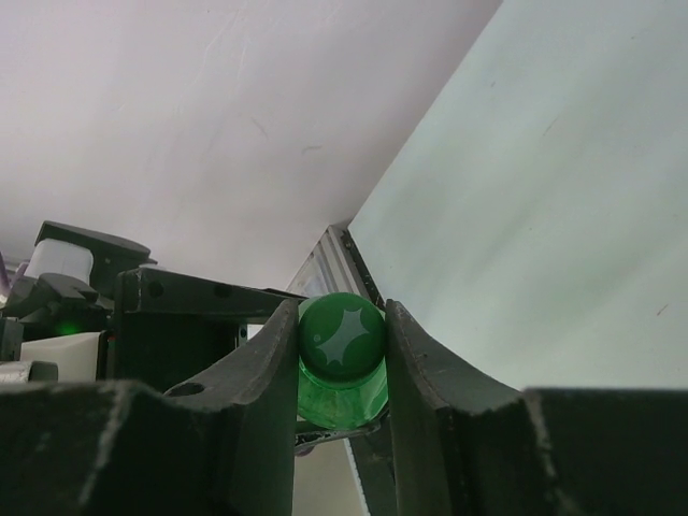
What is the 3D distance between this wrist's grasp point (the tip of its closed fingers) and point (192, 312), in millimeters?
103

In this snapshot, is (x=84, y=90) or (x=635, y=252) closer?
(x=635, y=252)

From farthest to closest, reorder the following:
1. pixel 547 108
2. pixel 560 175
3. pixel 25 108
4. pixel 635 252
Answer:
pixel 25 108
pixel 547 108
pixel 560 175
pixel 635 252

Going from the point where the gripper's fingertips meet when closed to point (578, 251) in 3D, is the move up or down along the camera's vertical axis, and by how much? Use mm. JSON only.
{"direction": "up", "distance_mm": 26}

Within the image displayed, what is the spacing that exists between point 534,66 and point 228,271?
637mm

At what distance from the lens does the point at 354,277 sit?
2.343 feet

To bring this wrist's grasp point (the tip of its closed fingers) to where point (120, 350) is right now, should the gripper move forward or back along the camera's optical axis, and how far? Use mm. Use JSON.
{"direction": "forward", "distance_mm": 48}

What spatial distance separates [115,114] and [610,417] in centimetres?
74.1

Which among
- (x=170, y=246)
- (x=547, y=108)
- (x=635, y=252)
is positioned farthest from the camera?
(x=170, y=246)

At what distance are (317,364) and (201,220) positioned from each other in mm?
703

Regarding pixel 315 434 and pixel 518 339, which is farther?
pixel 518 339

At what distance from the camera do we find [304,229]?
842mm

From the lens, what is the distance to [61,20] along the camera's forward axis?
54.8 centimetres

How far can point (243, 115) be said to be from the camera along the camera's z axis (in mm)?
681

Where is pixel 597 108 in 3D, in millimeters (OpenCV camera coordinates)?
(258, -159, 432)

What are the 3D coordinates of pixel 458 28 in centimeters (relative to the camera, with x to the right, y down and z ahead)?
(18.0, -38.2, 68.5)

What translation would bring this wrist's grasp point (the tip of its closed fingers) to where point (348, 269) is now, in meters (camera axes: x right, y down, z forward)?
(0.001, -0.002, 0.584)

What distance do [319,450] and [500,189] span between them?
1.511ft

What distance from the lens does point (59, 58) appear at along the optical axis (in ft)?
1.87

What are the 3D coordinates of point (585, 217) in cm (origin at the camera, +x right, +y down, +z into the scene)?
(23.0, -4.2, 40.5)

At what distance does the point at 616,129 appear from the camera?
40.6 centimetres

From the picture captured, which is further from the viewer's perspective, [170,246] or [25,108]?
[170,246]

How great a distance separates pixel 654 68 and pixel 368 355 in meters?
0.44

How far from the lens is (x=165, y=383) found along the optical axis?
21.4cm

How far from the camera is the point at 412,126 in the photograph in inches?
30.30

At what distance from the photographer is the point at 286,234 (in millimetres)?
837

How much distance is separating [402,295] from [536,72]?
33.4 cm
